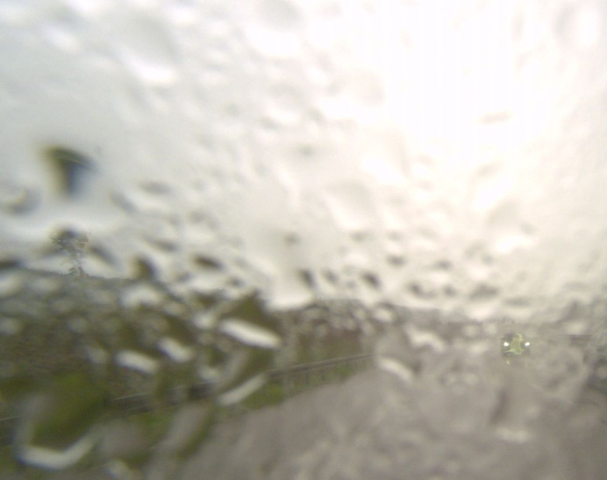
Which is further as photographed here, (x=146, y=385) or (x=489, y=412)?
(x=146, y=385)

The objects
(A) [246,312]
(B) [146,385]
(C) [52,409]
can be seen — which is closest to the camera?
(C) [52,409]

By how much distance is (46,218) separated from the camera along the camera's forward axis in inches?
716

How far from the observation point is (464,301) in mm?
3115

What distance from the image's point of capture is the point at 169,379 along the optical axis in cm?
1699

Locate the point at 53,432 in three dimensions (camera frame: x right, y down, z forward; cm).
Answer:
(-304, 251, 746)

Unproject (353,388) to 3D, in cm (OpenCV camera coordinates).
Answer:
(167, 478, 1696)

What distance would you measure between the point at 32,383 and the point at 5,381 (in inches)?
22.1

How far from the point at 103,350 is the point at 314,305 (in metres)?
31.3

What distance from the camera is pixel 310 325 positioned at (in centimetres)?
4172

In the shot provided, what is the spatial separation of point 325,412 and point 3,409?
6.23 meters

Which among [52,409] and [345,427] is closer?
[345,427]

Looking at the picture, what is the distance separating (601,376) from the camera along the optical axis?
12.7 m

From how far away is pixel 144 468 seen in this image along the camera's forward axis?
746cm

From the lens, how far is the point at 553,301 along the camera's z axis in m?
2.69

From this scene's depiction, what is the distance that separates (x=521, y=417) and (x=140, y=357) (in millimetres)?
12780

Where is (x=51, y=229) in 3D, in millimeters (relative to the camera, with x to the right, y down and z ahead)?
(-6843, -51, 18167)

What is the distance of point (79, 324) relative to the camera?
17627 mm

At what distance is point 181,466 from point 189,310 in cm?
2434

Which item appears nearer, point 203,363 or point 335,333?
point 203,363

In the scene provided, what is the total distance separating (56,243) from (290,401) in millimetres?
8445

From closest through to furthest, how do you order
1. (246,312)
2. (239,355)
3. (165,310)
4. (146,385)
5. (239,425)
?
(239,425) < (146,385) < (239,355) < (165,310) < (246,312)

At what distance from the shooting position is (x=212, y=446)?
868 cm
